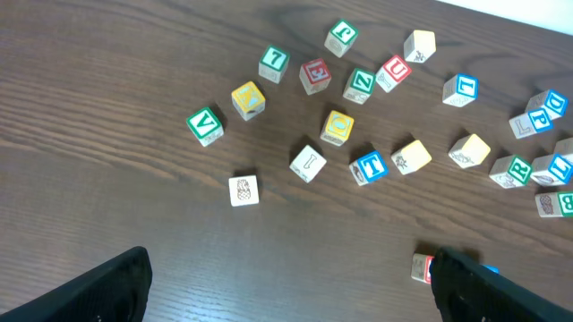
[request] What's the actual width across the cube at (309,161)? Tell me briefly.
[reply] Around 2.9 centimeters, I'd say.
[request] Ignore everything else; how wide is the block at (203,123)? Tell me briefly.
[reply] Probably around 3.0 centimeters.
